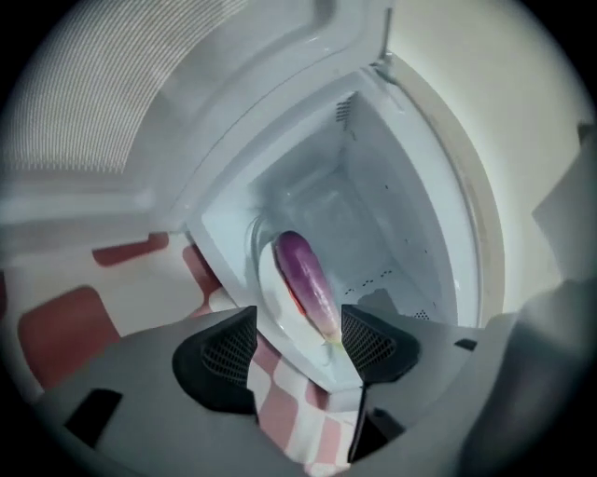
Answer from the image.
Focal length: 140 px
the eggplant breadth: 0.041 m
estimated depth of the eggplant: 0.153 m
